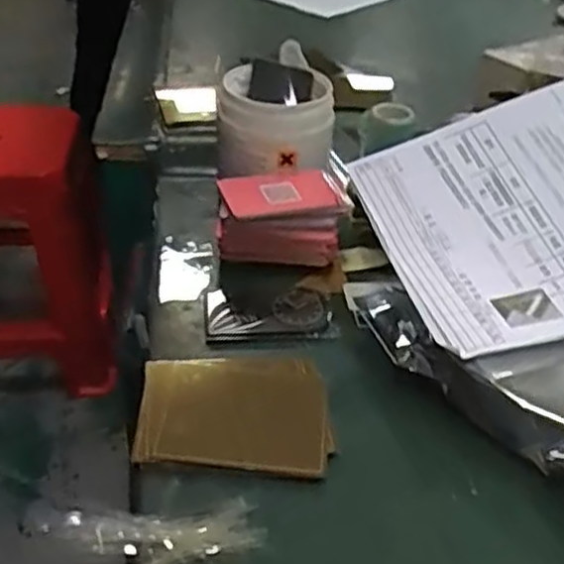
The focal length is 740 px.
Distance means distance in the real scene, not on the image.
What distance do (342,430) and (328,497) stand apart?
0.156ft

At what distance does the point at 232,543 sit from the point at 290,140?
316mm

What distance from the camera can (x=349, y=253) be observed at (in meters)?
0.588

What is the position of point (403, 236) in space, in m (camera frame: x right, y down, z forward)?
(0.086, -0.032, 0.520)

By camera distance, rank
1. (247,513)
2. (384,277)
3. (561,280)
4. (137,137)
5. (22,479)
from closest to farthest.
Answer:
(247,513)
(561,280)
(384,277)
(137,137)
(22,479)

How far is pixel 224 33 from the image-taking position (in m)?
1.044

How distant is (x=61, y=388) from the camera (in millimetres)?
1530

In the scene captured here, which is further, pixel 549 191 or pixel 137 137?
pixel 137 137

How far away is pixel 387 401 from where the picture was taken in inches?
17.87

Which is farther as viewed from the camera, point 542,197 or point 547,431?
point 542,197

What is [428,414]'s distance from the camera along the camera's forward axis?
44.4 cm

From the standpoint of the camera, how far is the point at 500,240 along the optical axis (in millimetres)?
508

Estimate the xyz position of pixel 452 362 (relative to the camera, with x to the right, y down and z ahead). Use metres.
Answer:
(0.106, 0.050, 0.455)

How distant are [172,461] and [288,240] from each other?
0.663 ft

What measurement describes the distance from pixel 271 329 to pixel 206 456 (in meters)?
0.118

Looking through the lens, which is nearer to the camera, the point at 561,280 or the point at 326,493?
the point at 326,493

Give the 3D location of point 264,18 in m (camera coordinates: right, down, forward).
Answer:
(-0.024, -0.363, 1.027)

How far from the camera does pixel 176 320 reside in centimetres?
51.4

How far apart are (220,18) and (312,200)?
596mm

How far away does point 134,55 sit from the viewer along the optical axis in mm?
888

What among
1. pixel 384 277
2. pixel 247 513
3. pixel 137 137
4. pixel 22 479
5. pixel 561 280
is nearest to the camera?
pixel 247 513

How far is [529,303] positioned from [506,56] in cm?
37.1

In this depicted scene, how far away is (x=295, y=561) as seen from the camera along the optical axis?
1.201ft
